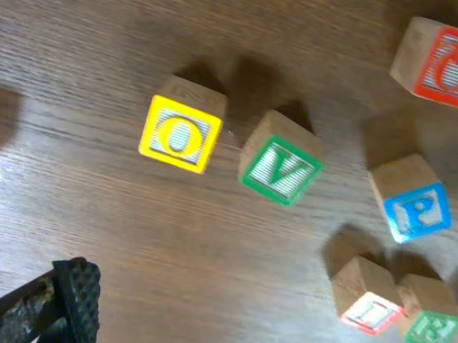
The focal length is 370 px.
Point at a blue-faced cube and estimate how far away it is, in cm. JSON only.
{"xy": [409, 188], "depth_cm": 18.1}
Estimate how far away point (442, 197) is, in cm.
17.9
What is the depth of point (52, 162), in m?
0.199
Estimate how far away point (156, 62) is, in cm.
17.6
